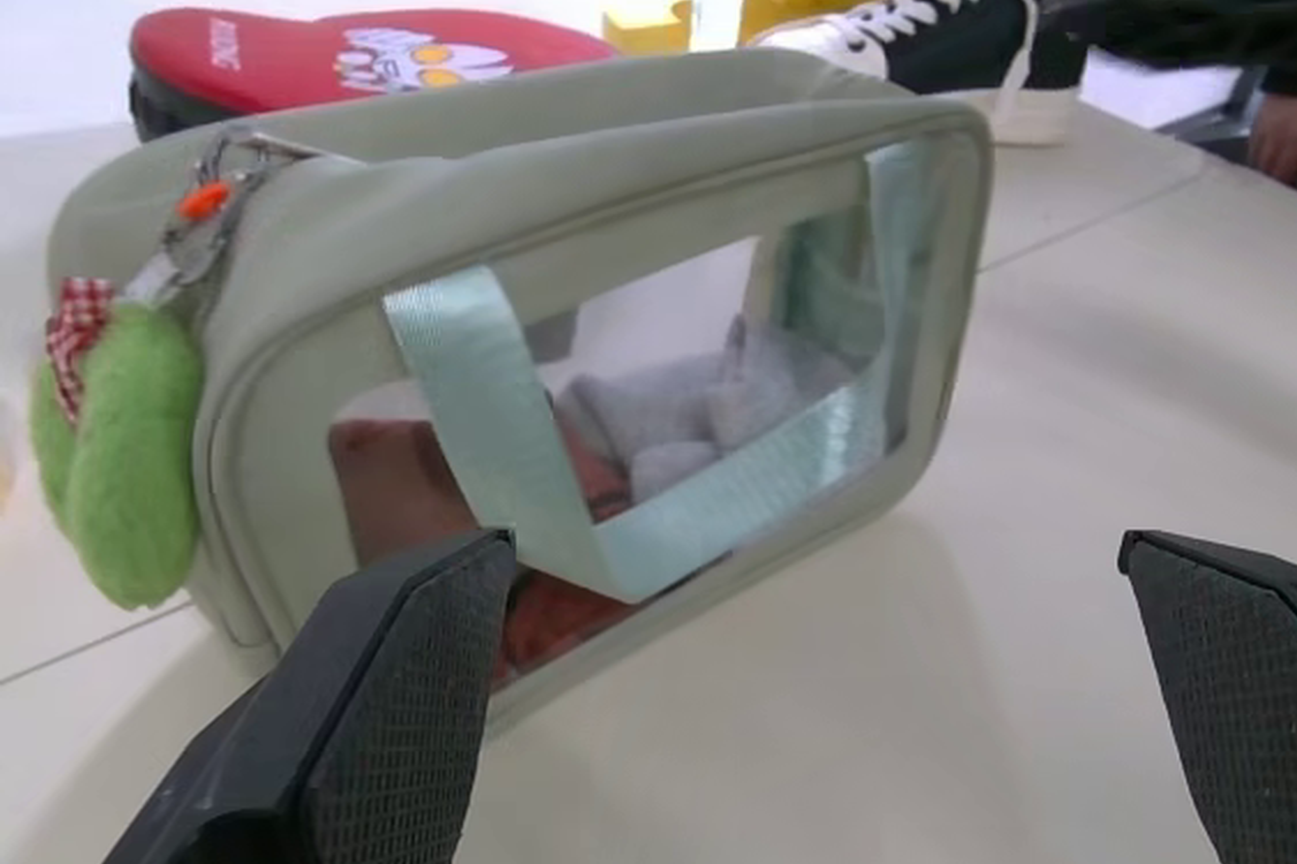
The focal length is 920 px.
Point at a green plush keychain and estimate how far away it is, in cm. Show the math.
Pixel: (116, 399)
Endpoints: (109, 597), (119, 300)
Span in the image = √((119 - 109)² + (597 - 300)²) = 297 px
True span ≈ 5.6 cm
Distance from the camera = focal length × true span / span in the image = 920 × 5.6 / 297 = 17.3 cm
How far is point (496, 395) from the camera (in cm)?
19.1
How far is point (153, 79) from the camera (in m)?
0.424
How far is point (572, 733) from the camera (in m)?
0.265
